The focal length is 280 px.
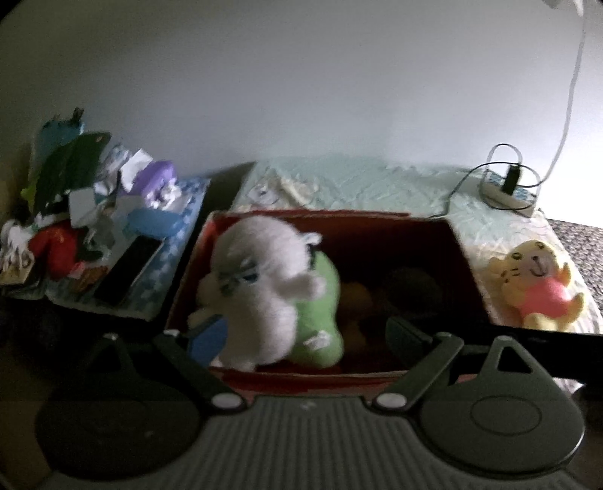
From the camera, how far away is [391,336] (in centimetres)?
12.6

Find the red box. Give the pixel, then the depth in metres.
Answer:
(464, 266), 0.271 metres

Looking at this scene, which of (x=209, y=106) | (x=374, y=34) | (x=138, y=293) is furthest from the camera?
(x=209, y=106)

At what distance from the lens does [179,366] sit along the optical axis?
0.073m

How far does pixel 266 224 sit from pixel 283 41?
52.1 cm

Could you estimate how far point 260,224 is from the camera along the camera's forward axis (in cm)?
21.3

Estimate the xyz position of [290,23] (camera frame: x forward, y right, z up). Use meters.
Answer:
(0.459, -0.045, 0.493)

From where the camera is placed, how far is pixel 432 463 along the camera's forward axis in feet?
0.127

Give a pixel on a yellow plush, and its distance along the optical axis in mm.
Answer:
(535, 287), 319 mm

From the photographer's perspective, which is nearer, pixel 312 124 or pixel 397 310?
pixel 397 310

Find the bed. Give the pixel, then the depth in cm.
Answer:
(377, 185), 61.2 cm

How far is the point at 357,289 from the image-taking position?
329 millimetres

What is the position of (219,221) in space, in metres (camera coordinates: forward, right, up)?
(0.319, -0.107, 0.036)

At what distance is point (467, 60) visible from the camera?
47.2cm

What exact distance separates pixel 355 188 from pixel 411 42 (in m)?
0.377

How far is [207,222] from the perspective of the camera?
30.3 centimetres

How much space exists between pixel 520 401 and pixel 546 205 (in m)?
1.045

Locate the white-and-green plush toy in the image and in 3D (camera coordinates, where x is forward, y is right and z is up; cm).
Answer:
[271,287], at (19.8, -2.7, -2.5)

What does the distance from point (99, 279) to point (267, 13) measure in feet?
2.102

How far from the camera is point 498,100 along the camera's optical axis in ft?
1.726

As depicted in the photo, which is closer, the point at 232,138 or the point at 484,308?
the point at 484,308
